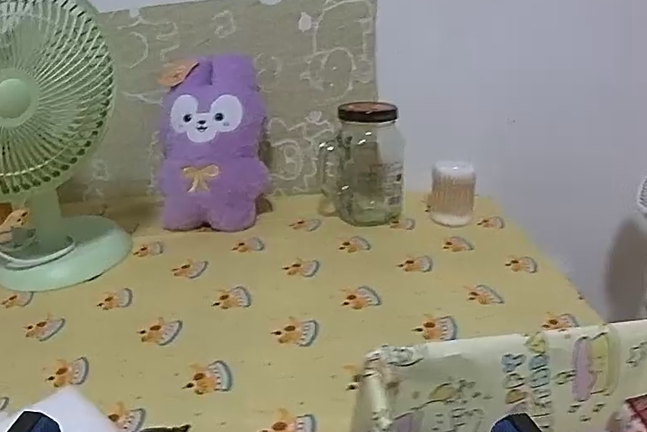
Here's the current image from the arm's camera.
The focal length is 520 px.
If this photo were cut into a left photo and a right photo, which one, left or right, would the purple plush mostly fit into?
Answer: left
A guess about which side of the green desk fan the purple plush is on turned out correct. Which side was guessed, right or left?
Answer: right
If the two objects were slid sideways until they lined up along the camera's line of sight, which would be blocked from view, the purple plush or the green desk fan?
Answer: the purple plush
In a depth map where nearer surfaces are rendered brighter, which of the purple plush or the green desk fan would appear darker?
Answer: the purple plush
